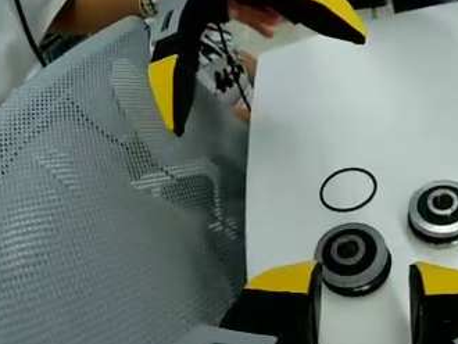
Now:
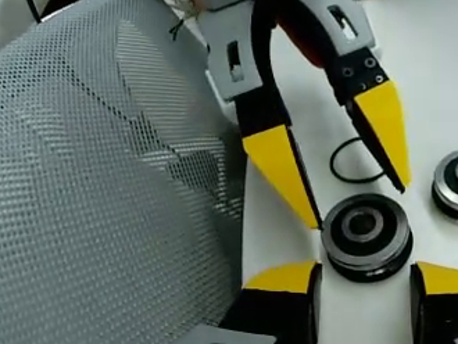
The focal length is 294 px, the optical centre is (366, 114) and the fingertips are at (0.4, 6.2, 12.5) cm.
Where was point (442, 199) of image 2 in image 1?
[416, 227]
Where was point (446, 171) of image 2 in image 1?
[419, 202]
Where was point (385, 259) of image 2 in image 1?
[369, 277]
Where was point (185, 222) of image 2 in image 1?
[185, 242]
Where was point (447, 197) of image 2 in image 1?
[421, 225]
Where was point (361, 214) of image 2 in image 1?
[346, 241]
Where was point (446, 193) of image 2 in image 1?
[419, 222]
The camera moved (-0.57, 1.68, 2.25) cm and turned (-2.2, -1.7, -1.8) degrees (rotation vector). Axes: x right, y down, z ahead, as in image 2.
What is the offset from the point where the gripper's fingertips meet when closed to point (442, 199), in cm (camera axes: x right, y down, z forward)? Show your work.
Same point in image 1: (416, 227)
Lens distortion: small
With the camera's turn undone = (416, 227) rotated by (2.2, 1.7, 1.8) degrees = (421, 216)
Shift in x = 421 - 442 = -21 px
Pixels from centre = 421 - 366 = 55 px
Depth = (focal length * move right - pixels from centre * move ahead) / shift = (294 * (-0.57) - 55 * 2.25) / (-21) = (-167.58 - 123.75) / (-21) = -291.33 / (-21) = 13.9 cm
Right of the camera: about 3.8 cm
Down from the camera: about 4.2 cm
Offset = (right, down, depth) - fingertips = (3.8, 4.2, 13.9) - (0.4, 6.2, 12.5) = (3.4, -2.0, 1.4) cm
Between the fingers? no
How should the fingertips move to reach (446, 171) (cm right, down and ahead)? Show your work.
Same point in image 1: (419, 202)
Lens distortion: small
With the camera's turn undone = (419, 202) rotated by (2.2, 1.7, 1.8) degrees = (425, 192)
Shift in x = 425 - 446 = -21 px
Pixels from centre = 425 - 366 = 59 px
Depth = (focal length * move right - pixels from centre * move ahead) / shift = (294 * (-0.57) - 59 * 2.25) / (-21) = (-167.58 - 132.75) / (-21) = -300.33 / (-21) = 14.3 cm
Right of the camera: about 4.0 cm
Down from the camera: about 2.9 cm
Offset = (right, down, depth) - fingertips = (4.0, 2.9, 14.3) - (0.4, 6.2, 12.5) = (3.6, -3.3, 1.8) cm
Between the fingers? no
